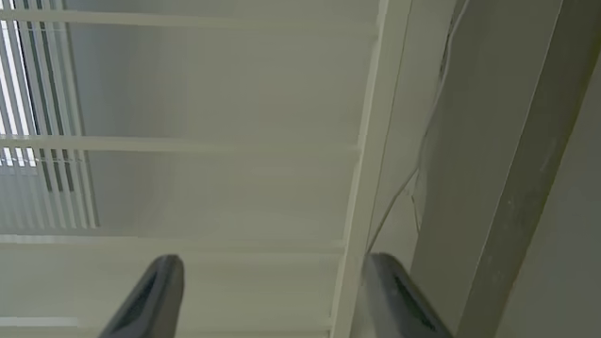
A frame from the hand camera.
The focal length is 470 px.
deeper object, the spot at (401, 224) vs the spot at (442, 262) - the spot at (401, 224)
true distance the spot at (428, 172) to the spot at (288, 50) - 36 cm
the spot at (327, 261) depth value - 100 cm
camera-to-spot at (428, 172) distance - 92 cm
